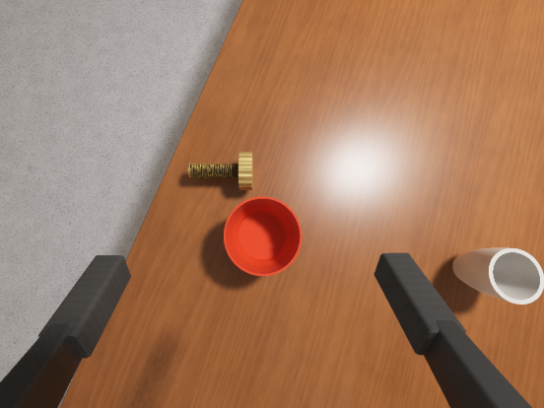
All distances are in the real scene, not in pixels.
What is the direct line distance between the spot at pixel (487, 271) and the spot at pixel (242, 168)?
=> around 27.4 cm
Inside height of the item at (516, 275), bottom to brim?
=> around 5.8 cm
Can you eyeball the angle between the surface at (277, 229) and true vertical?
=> around 89°
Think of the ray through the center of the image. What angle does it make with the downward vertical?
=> around 8°
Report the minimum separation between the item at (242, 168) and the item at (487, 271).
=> around 25.6 cm
